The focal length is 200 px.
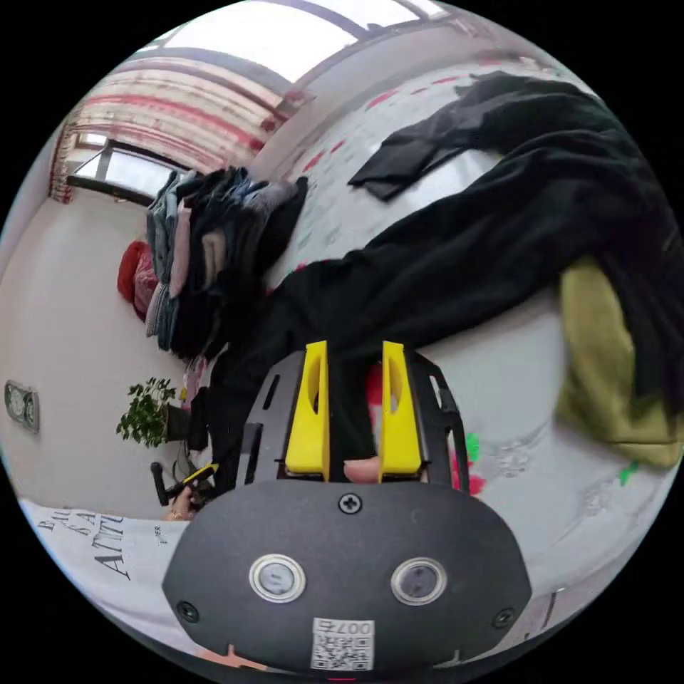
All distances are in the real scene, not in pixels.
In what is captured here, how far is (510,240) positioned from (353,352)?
8.33 inches

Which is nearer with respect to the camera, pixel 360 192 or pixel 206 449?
pixel 360 192

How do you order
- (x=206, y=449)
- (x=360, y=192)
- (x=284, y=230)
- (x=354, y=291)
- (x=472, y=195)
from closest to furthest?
(x=472, y=195) → (x=354, y=291) → (x=360, y=192) → (x=284, y=230) → (x=206, y=449)

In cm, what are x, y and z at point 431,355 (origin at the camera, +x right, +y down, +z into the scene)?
(8.9, 0.7, 19.3)

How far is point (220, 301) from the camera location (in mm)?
607

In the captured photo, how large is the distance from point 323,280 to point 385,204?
17.7 centimetres

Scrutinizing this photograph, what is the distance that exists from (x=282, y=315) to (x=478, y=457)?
15.56 inches

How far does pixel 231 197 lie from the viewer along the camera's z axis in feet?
1.165

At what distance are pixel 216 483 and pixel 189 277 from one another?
0.614 meters

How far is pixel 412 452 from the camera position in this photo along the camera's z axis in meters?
0.062

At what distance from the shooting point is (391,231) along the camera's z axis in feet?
0.783

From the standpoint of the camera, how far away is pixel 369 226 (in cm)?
30.5

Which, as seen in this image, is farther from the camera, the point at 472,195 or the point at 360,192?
the point at 360,192

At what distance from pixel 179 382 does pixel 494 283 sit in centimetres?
163.6

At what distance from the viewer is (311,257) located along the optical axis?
0.403m

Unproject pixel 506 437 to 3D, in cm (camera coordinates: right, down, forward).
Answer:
(13.9, 7.5, 12.7)

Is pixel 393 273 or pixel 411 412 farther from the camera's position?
pixel 393 273

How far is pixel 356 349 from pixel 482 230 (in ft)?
0.624

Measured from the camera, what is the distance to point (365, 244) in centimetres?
30.1

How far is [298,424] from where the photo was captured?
72 mm

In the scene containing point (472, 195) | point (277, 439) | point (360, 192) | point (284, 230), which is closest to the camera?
point (277, 439)

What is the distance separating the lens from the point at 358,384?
223 millimetres

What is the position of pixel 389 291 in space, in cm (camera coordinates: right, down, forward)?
(5.2, -6.5, 21.9)
